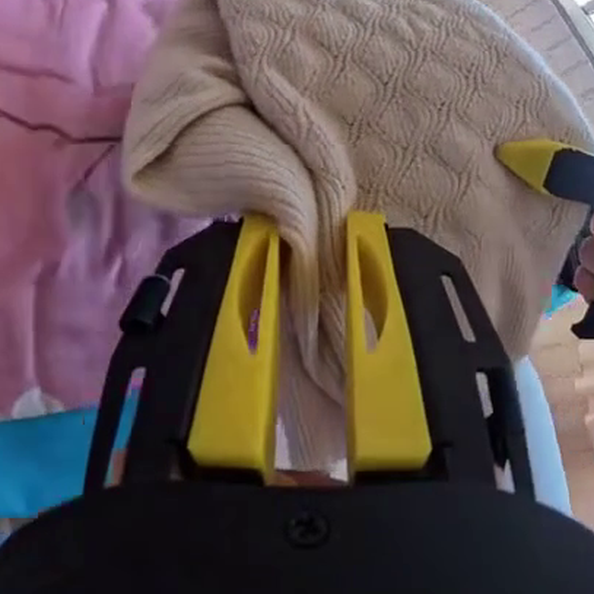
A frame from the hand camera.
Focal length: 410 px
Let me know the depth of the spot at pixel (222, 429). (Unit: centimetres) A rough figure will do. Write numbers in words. Seven centimetres
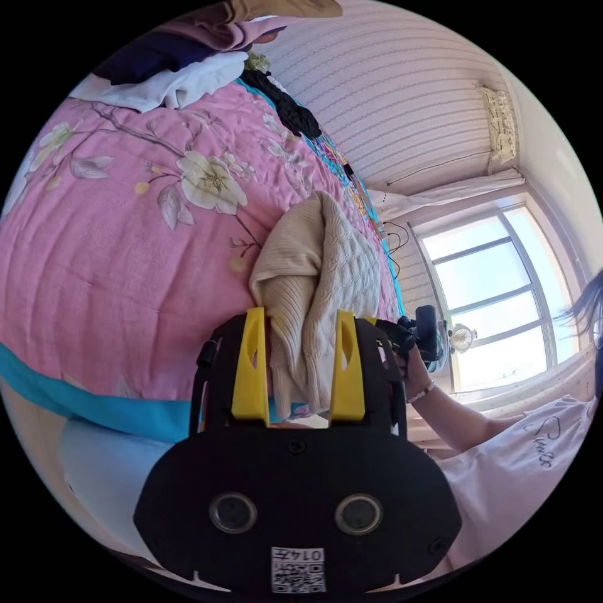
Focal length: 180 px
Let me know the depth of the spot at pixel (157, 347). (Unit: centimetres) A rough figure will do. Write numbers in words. Eleven centimetres
